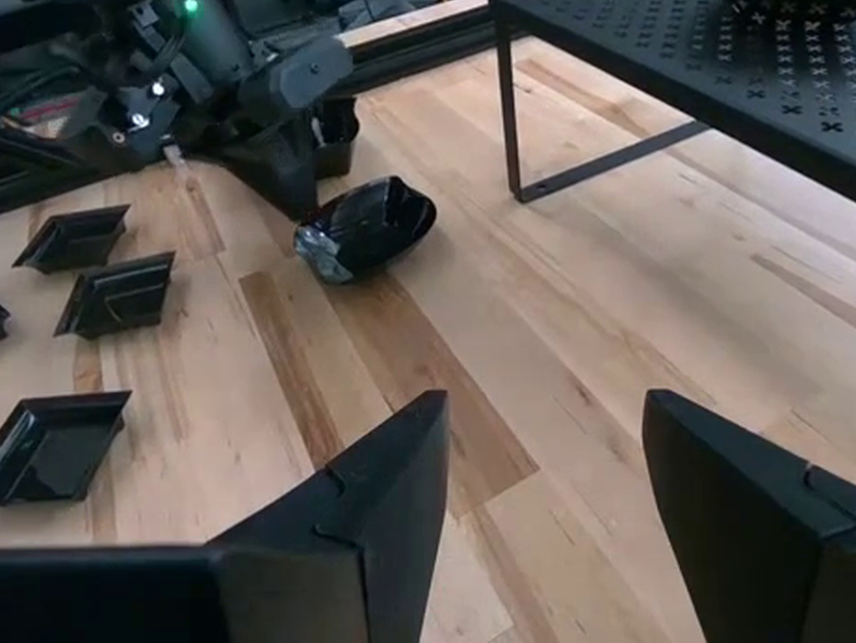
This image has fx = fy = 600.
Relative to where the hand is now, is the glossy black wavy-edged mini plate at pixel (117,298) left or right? left
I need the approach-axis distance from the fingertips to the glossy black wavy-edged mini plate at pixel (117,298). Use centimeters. 26.4 centimeters
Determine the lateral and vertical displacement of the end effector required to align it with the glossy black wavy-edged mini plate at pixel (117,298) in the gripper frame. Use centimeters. left 25.5 centimeters / down 7.2 centimeters
